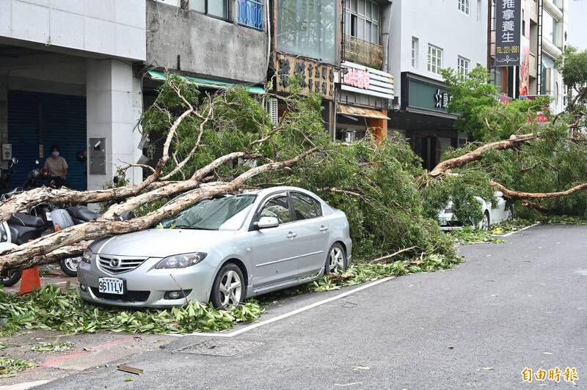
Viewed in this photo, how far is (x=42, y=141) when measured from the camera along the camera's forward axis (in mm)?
19234

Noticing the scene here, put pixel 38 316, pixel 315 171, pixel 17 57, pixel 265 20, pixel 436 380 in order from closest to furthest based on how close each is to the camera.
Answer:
pixel 436 380, pixel 38 316, pixel 315 171, pixel 17 57, pixel 265 20

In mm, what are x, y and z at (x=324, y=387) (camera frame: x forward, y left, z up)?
(5738, -244, -1508)

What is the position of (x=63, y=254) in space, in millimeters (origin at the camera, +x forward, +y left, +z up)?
(9414, 2954, -759)

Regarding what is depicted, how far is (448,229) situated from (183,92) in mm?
7442

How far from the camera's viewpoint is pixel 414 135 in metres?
41.1

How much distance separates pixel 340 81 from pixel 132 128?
9.96m

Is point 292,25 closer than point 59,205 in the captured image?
No

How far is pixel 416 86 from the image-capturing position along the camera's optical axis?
101ft

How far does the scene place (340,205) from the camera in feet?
42.4

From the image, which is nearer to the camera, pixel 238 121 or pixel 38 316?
pixel 38 316

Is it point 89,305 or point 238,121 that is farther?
point 238,121

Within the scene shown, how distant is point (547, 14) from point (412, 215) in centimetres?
4905

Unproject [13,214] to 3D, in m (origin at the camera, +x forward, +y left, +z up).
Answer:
(9.69, 3.70, -0.26)

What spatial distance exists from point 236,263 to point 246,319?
829mm

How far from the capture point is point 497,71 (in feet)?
142

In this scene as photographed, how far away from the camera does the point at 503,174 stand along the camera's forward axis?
67.4 ft

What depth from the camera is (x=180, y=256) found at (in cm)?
825

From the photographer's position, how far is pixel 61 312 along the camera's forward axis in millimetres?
8539

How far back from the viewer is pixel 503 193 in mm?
20484

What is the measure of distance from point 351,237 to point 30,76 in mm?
10126

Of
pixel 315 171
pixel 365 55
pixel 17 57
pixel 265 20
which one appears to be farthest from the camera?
pixel 365 55

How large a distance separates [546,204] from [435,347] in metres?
16.4
